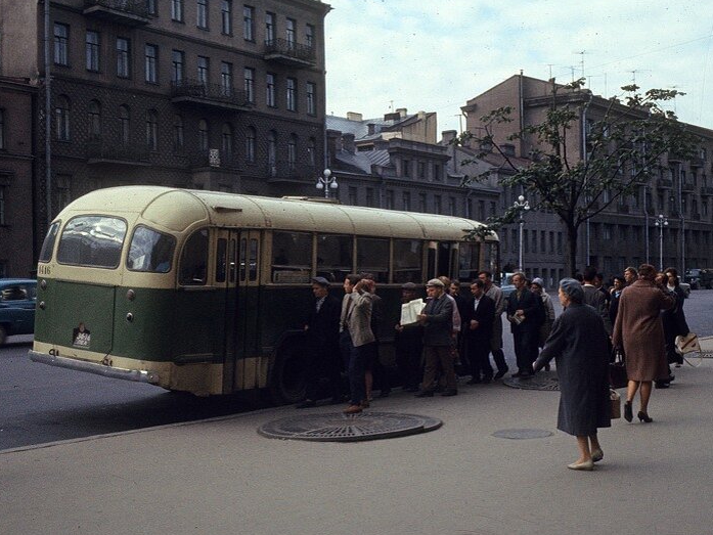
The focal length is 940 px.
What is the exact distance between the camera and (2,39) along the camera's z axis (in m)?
45.6

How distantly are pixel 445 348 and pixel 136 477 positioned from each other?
690 centimetres

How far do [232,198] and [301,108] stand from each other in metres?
47.2

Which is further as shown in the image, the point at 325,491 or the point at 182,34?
the point at 182,34

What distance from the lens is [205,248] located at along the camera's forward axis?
12.4 m

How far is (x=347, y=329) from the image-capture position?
43.2 ft

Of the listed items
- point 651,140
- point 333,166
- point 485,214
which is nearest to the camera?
point 651,140

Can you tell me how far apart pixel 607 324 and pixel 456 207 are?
5977 centimetres

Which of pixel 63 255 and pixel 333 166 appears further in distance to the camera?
pixel 333 166

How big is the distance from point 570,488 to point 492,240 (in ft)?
38.4

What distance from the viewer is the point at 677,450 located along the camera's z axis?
9.58 meters

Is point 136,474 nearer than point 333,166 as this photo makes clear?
Yes

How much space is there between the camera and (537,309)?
53.4ft

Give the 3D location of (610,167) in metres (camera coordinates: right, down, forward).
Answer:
(4.35, -1.72, 16.13)

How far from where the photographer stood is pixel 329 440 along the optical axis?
34.2ft

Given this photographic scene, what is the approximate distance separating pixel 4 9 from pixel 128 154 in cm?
888

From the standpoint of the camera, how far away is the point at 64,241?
13.2 m

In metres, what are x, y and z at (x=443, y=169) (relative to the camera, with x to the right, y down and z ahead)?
(6.88, -7.76, 74.46)

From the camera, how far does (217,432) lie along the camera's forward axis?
1114 cm

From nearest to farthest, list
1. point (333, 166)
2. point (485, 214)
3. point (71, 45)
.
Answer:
point (71, 45), point (333, 166), point (485, 214)

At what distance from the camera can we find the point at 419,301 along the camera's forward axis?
14.7 metres

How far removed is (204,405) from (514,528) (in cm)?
826

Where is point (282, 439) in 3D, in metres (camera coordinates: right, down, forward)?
(-0.82, 1.93, 10.56)
